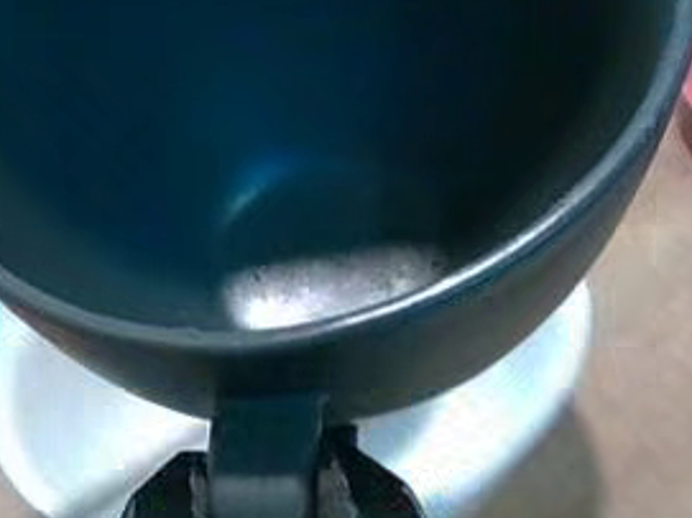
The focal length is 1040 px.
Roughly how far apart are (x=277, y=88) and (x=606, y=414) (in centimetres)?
14.5

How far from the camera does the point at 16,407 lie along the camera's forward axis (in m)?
0.259

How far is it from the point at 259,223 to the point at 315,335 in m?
0.085

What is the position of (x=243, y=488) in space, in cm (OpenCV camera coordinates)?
(-0.9, 2.1, 9.5)

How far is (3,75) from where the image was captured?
0.140 metres

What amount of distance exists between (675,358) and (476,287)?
0.208 metres

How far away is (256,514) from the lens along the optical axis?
94 mm

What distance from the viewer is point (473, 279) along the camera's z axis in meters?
0.093

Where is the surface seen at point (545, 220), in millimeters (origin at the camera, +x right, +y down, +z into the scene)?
(17, -3, 95)

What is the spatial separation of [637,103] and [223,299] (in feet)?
0.250

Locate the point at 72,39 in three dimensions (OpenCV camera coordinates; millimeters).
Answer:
(-40, -32, 152)

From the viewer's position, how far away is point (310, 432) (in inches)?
3.89

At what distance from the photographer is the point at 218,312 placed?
16.6 cm

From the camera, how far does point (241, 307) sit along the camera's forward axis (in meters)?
0.166

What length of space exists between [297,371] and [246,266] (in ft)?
0.246

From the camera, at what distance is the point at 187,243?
169 mm

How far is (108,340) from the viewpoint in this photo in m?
0.095
